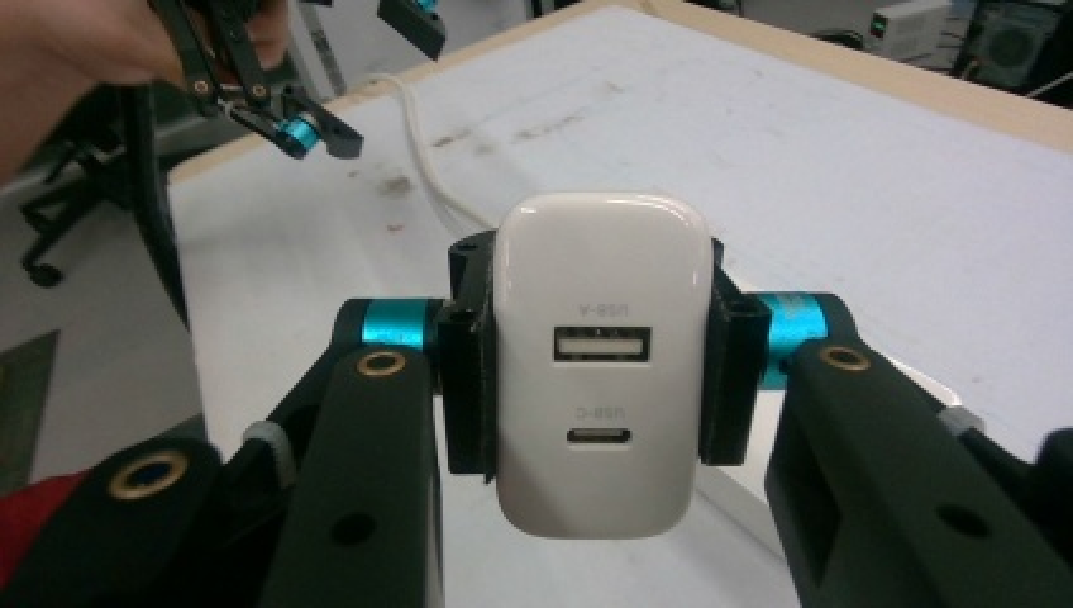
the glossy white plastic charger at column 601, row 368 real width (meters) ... 0.03
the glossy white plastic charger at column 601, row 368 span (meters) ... 0.06
